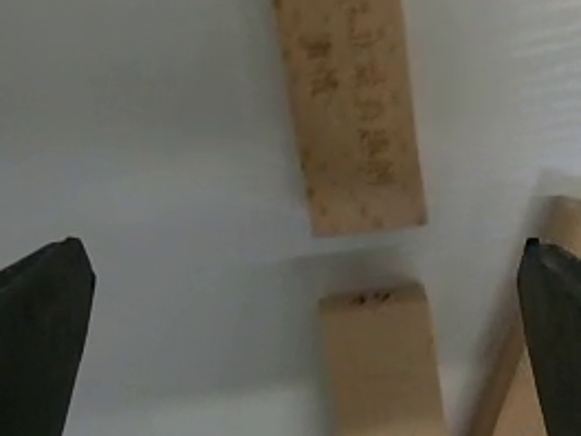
* **the point at x=69, y=311 camera depth:** 14 cm
* **direct distance the flat block located at x=337, y=42–the point at x=194, y=51:** 3 cm
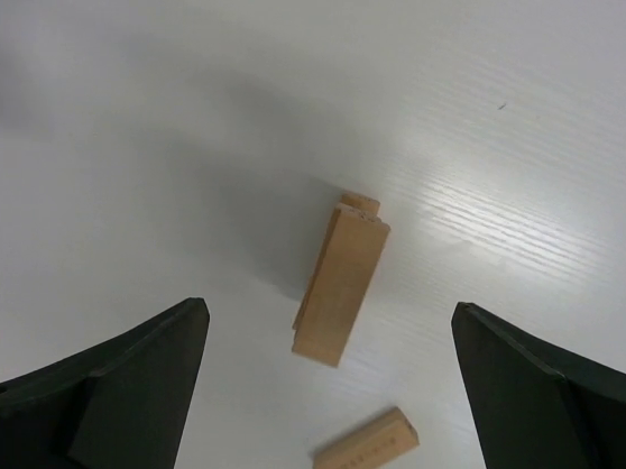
* **the tower located at x=343, y=279 camera depth:** 20 cm
* **direct distance the tower located at x=343, y=279–the point at x=249, y=60:** 15 cm
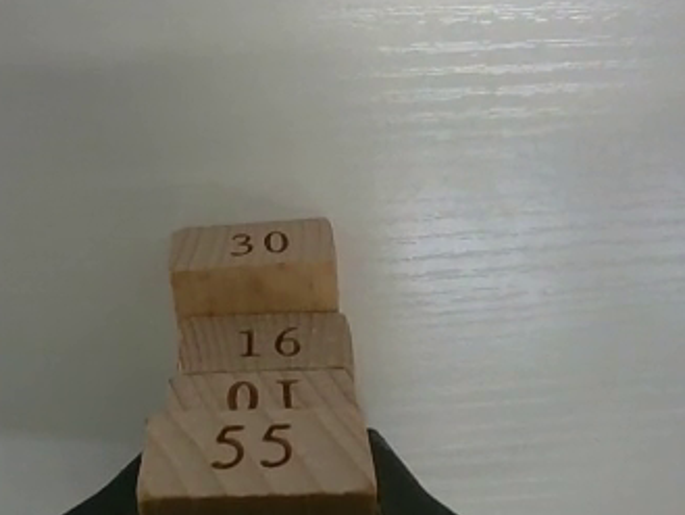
* **the tower located at x=261, y=307 camera depth:** 12 cm
* **direct distance the point at x=654, y=457–the point at x=571, y=121:** 7 cm
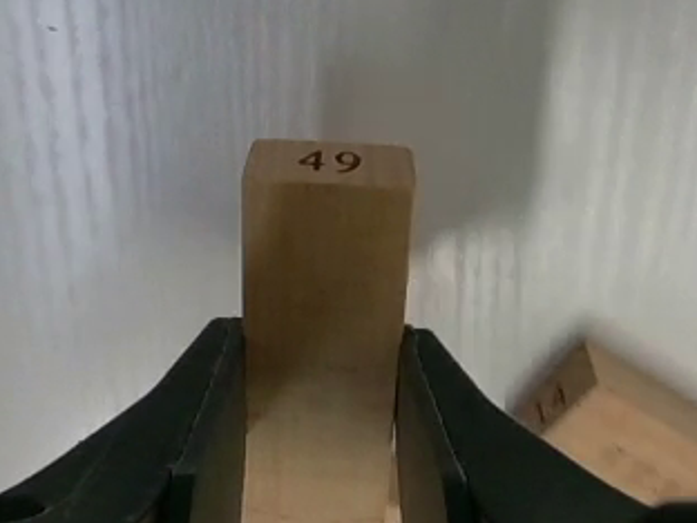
* **the tan wood block located at x=322, y=233 camera depth:** 13 cm
* **direct distance the point at x=135, y=483–the tan wood block located at x=322, y=233:** 5 cm
